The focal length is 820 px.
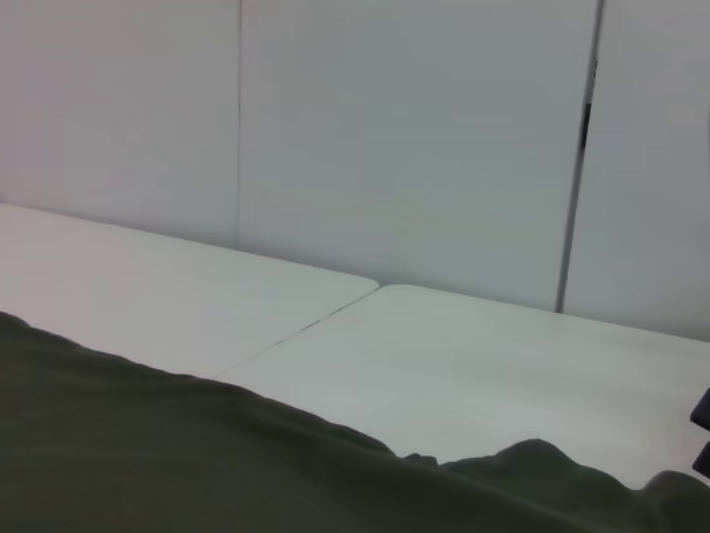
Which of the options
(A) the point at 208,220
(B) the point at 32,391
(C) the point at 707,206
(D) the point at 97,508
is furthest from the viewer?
(A) the point at 208,220

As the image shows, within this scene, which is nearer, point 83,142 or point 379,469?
point 379,469

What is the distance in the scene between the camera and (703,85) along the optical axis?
662 millimetres

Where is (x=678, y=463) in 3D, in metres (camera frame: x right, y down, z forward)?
(0.190, 0.116, 0.487)

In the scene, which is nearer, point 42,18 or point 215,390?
point 215,390

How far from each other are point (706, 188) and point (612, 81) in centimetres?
11.8

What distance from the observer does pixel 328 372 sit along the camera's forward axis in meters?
0.586

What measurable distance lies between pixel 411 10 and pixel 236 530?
1.714ft

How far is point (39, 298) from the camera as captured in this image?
705mm

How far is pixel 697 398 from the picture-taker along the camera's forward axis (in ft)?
1.907

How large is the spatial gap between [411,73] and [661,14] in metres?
0.221

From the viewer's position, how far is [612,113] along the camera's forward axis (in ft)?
2.286

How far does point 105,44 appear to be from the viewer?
0.911 m

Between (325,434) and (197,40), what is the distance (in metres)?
0.527

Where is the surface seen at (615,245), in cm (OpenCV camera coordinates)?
(22.8, -1.9, 71.9)

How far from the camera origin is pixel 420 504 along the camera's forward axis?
0.416 metres

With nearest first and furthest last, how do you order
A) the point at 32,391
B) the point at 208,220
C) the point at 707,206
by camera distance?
the point at 32,391
the point at 707,206
the point at 208,220

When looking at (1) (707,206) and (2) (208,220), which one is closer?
(1) (707,206)

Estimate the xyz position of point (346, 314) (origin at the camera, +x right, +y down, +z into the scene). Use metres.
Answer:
(-0.007, 0.042, 0.712)

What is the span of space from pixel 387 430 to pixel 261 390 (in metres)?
0.097

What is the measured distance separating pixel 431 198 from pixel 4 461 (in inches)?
18.16

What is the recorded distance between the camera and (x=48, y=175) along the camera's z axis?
989 millimetres

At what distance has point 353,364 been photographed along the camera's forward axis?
60.2cm
